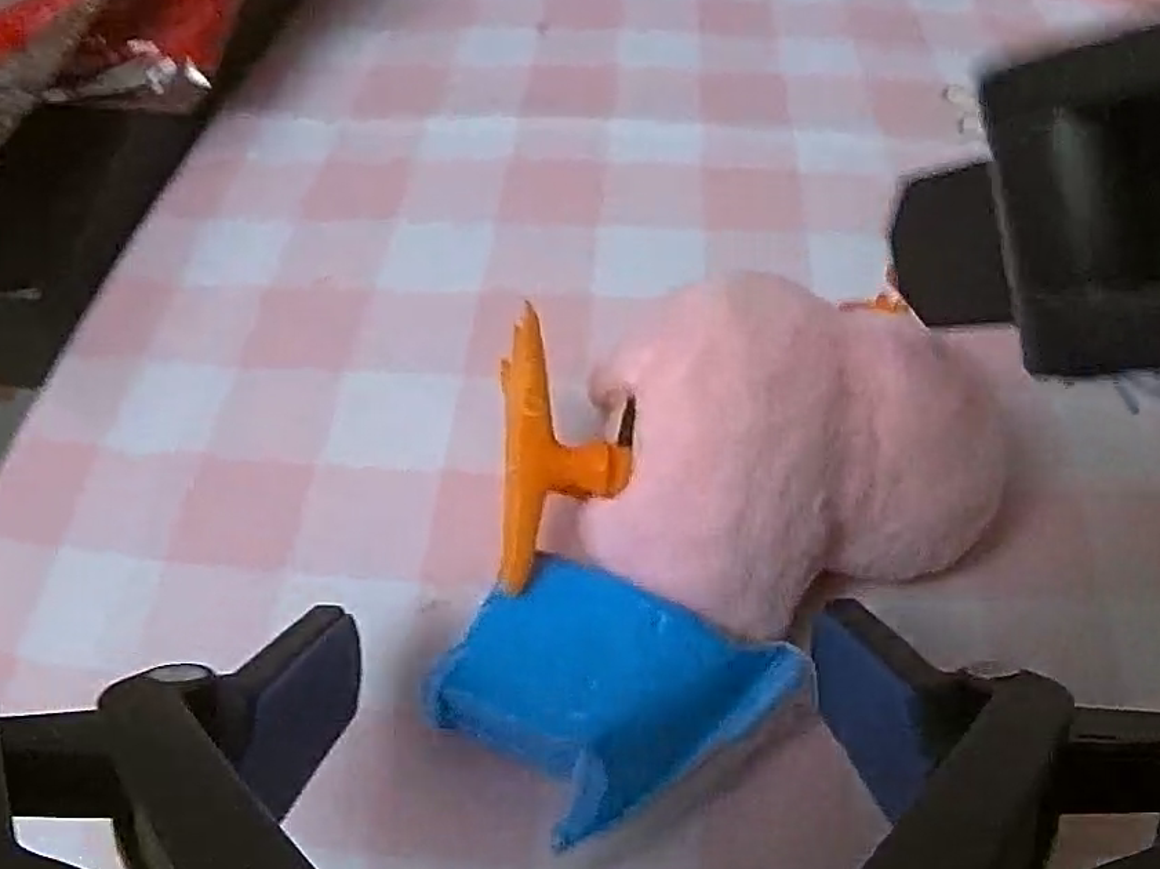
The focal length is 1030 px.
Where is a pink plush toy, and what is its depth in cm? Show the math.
Position in the image: (807, 440)
Edge pixels: (738, 637), (833, 305)
Size in pixels = sqrt((833 - 738)^2 + (637 - 305)^2) = 345 px
True size: about 5.5 cm
Distance = focal length * true size / size in pixels = 1030 * 5.5 / 345 = 16.4 cm
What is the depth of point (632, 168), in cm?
27.4
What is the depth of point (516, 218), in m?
0.260
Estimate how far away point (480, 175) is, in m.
0.273
